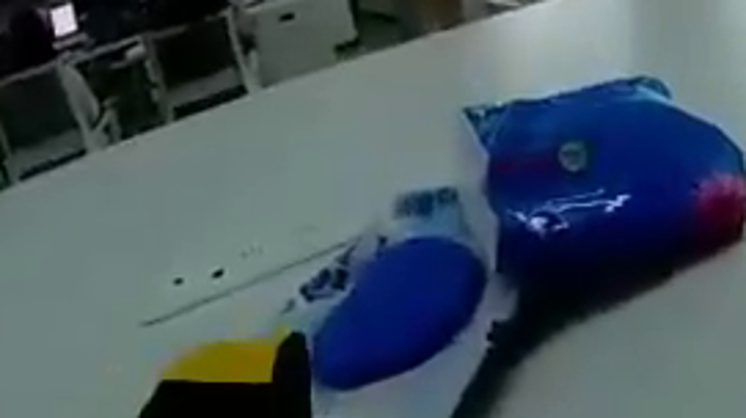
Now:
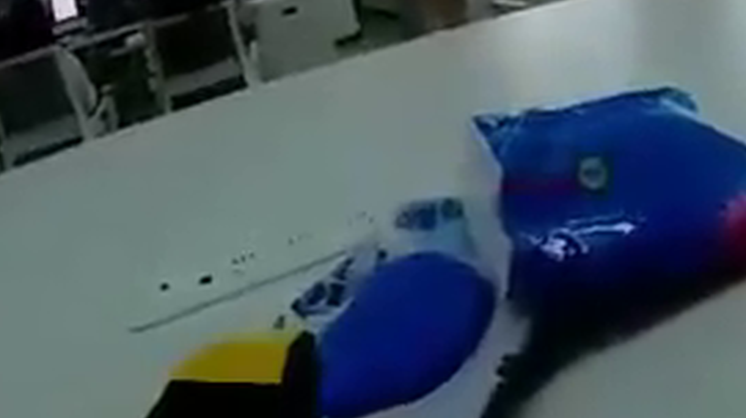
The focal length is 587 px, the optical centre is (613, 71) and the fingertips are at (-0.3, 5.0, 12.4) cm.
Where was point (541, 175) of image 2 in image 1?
[523, 157]
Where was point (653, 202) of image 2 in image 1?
[630, 181]
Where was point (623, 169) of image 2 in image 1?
[602, 151]
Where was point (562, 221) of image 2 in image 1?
[545, 200]
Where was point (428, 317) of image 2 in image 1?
[424, 295]
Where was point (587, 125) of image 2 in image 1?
[568, 112]
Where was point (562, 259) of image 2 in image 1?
[545, 235]
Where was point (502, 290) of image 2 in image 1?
[491, 265]
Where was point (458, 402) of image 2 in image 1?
[451, 368]
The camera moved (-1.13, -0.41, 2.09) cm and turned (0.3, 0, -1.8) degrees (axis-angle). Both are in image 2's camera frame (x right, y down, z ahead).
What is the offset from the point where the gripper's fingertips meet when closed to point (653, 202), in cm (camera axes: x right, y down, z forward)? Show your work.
Match in image 1: (630, 181)
Lens distortion: small
Without the rotation = (630, 181) rotated by (-0.3, 0, 1.8) degrees = (627, 185)
Disparity in x = 627 − 653 = -26 px
Pixels from centre = 627 − 613 = 14 px
Depth = (focal length × move right − pixels from centre × move ahead) ÷ disparity = (587 × (-1.13) − 14 × 2.09) ÷ (-26) = (-663.31 − 29.26) ÷ (-26) = -692.57 ÷ (-26) = 26.6 cm
Right of the camera ≈ 1.9 cm
Down from the camera ≈ 6.1 cm
Offset = (right, down, depth) − fingertips = (1.9, 6.1, 26.6) − (-0.3, 5.0, 12.4) = (2.2, 1.1, 14.2) cm
Between the fingers? no
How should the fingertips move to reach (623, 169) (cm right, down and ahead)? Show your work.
Match in image 1: (602, 151)
Lens distortion: small
Without the rotation = (602, 151) rotated by (-0.3, 0, 1.8) degrees = (599, 154)
Disparity in x = 599 − 623 = -24 px
Pixels from centre = 599 − 613 = -14 px
Depth = (focal length × move right − pixels from centre × move ahead) ÷ disparity = (587 × (-1.13) − (-14) × 2.09) ÷ (-24) = (-663.31 − (-29.26)) ÷ (-24) = -634.05 ÷ (-24) = 26.4 cm
Right of the camera = (x − centre x) × depth ÷ focal length = (623 − 613) × 26.4 ÷ 587 = 0.4 cm
Down from the camera = (y − centre y) × depth ÷ focal length = (169 − 71) × 26.4 ÷ 587 = 4.4 cm
Offset = (right, down, depth) − fingertips = (0.4, 4.4, 26.4) − (-0.3, 5.0, 12.4) = (0.7, -0.6, 14.0) cm
Between the fingers? no
